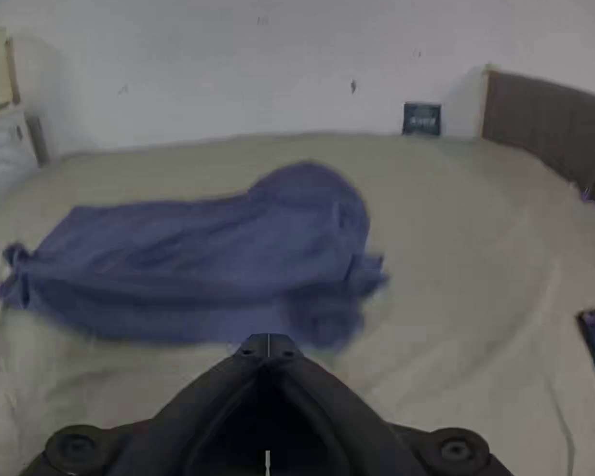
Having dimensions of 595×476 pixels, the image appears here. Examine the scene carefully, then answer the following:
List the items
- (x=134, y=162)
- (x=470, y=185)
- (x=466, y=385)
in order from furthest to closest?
(x=134, y=162) > (x=470, y=185) > (x=466, y=385)

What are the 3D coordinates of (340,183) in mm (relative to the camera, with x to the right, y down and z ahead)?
(84, -105, 525)

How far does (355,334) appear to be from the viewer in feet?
0.899

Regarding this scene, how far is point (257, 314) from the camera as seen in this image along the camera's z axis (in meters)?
0.294

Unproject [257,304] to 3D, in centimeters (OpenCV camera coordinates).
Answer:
(-4.5, 7.6, 30.5)

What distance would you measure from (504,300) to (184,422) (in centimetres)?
38.5

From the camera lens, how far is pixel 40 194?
58.9 centimetres

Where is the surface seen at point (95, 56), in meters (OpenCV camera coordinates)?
(-0.882, -0.800, 0.803)

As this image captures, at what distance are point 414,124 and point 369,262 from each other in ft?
3.121

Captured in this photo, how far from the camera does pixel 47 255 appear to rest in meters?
0.352

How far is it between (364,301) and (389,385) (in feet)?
0.350

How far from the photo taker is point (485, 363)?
229 millimetres

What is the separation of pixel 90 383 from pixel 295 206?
1.290 feet

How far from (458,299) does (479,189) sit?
37.6 centimetres

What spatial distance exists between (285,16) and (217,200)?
82.9cm

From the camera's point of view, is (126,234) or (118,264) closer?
(118,264)

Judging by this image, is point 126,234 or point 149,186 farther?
point 149,186

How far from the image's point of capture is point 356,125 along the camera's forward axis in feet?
3.477

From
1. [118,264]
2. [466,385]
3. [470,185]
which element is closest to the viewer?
[466,385]

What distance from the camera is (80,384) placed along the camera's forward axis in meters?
0.196

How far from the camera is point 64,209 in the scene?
0.507 metres

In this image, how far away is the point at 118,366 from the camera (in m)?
0.223

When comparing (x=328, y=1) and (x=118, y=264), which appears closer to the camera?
(x=118, y=264)
